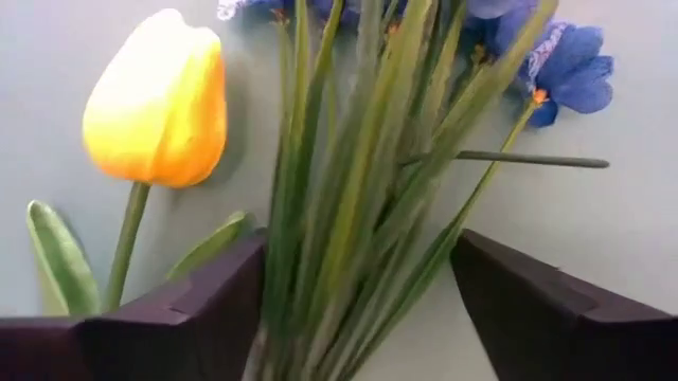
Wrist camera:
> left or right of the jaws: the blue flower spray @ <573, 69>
right
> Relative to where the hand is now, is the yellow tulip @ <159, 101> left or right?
left
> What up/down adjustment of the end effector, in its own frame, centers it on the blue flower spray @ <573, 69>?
up by 5.3 cm
